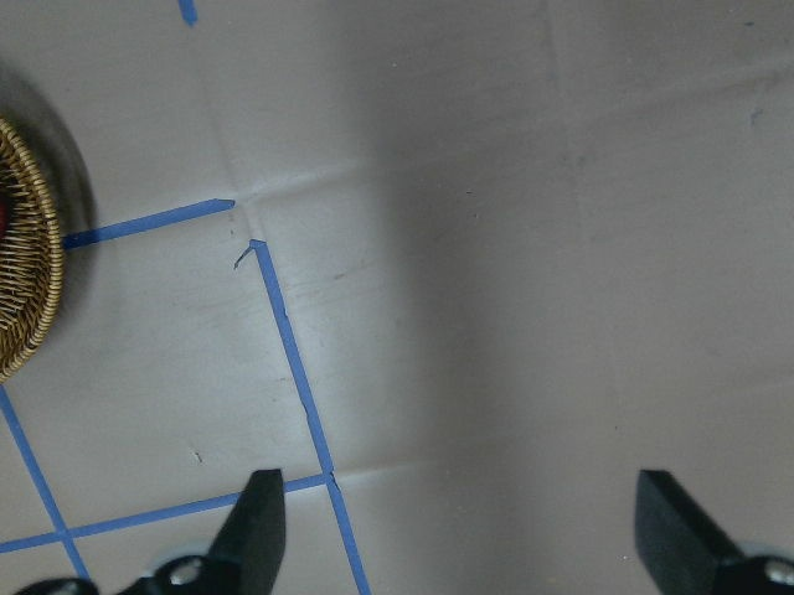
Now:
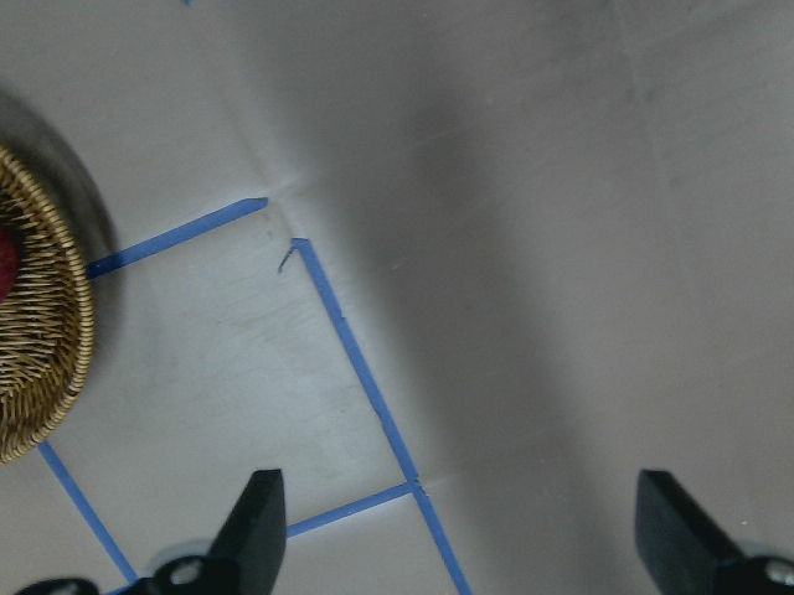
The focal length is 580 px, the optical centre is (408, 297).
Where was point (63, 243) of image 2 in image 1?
[47, 214]
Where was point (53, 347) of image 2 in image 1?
[23, 304]
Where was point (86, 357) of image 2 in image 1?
[49, 316]
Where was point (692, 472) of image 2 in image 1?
[587, 506]
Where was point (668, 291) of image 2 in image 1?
[579, 336]
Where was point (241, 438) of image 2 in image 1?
[180, 412]
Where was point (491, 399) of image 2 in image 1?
[411, 410]
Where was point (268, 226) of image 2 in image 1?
[232, 225]
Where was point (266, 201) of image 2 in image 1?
[233, 203]
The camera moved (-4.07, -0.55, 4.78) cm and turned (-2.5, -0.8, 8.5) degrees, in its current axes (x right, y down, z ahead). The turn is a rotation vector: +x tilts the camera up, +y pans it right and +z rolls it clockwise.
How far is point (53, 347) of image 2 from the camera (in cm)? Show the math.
Same point in image 1: (23, 304)
Lens distortion: small
Corrected for the turn = (23, 304) rotated by (2.5, 0.8, -8.5) degrees = (38, 334)
Parallax in x = 38 - 53 = -15 px
Pixels from centre = 38 - 408 = -370 px
Depth = (focal length * move right - pixels from centre * move ahead) / parallax = (580 * (-4.07) - (-370) * 4.78) / (-15) = (-2360.6 - (-1768.6)) / (-15) = -592 / (-15) = 39.5 cm
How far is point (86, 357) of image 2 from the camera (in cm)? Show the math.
Same point in image 1: (49, 316)
Lens distortion: small
Corrected for the turn = (49, 316) rotated by (2.5, 0.8, -8.5) degrees = (66, 342)
Parallax in x = 66 - 86 = -20 px
Pixels from centre = 66 - 408 = -342 px
Depth = (focal length * move right - pixels from centre * move ahead) / parallax = (580 * (-4.07) - (-342) * 4.78) / (-20) = (-2360.6 - (-1634.76)) / (-20) = -725.84 / (-20) = 36.3 cm
